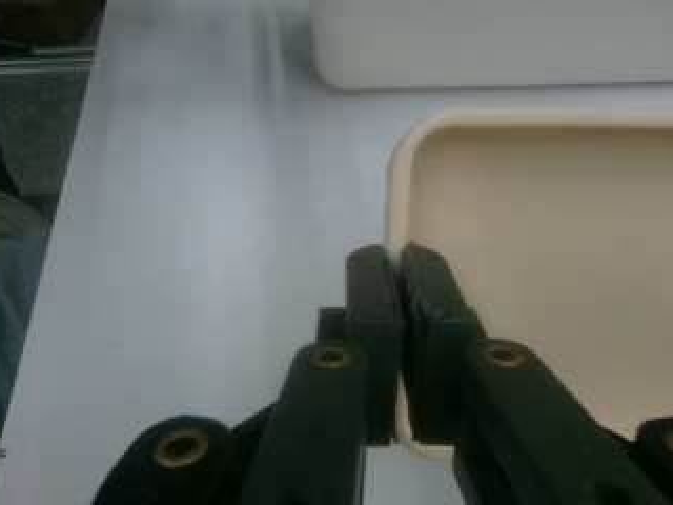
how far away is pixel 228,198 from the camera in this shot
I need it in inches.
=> Depth: 8.9 inches.
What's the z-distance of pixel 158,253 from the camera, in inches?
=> Roughly 8.2 inches from the viewpoint.
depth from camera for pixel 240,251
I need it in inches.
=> The depth is 8.3 inches.
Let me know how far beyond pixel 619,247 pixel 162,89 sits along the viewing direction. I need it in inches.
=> Roughly 6.2 inches farther from the camera.
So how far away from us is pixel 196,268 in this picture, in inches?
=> Somewhere near 8.1 inches.
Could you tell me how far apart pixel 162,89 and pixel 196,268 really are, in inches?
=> Estimated: 4.6 inches.
